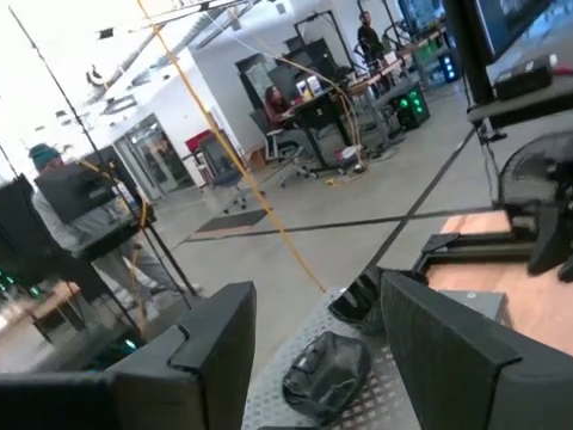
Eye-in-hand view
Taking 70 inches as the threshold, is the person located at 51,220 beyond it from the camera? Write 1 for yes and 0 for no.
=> 1
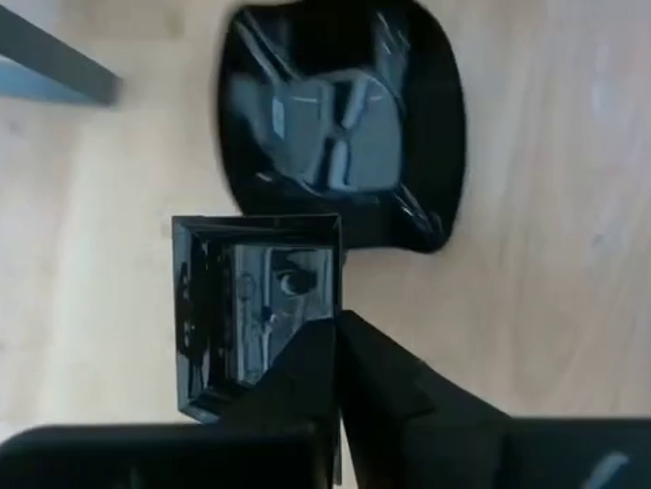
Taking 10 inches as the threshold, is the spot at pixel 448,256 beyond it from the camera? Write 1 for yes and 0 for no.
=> 0
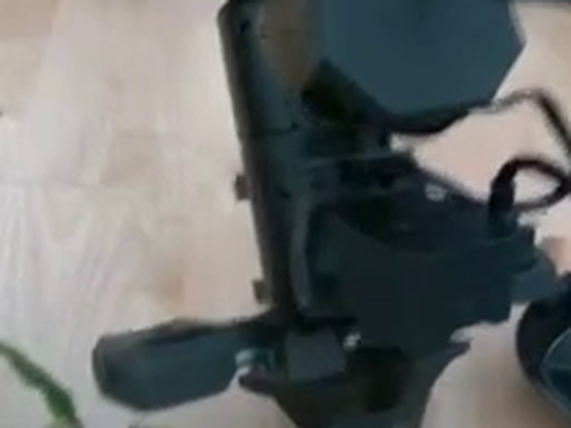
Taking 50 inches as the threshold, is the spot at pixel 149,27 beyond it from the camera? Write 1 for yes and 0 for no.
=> 0
